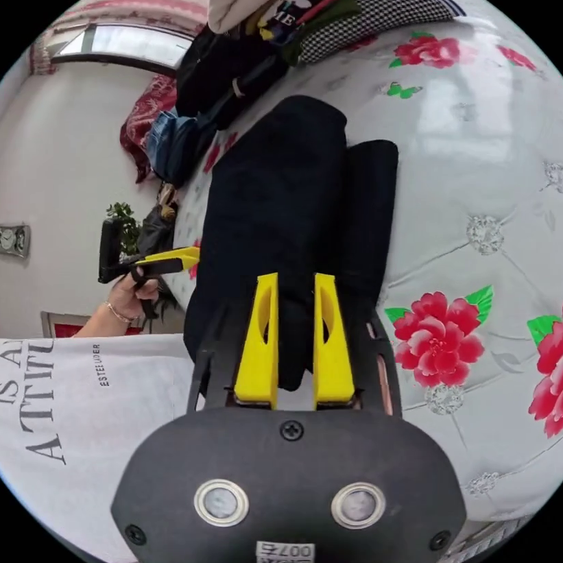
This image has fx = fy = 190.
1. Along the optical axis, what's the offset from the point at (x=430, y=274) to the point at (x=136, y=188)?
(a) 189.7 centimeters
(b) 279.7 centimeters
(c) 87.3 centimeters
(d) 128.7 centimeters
d
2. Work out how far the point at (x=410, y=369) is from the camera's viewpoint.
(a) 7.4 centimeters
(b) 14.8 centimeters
b
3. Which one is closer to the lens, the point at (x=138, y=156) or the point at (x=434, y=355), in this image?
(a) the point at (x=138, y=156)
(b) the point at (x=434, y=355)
b
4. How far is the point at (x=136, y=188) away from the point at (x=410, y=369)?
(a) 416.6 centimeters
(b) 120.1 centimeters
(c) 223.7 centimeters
c
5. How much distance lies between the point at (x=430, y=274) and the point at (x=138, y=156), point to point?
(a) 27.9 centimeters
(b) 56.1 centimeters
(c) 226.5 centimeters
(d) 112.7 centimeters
c
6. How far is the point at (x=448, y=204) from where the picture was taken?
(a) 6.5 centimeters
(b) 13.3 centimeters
b
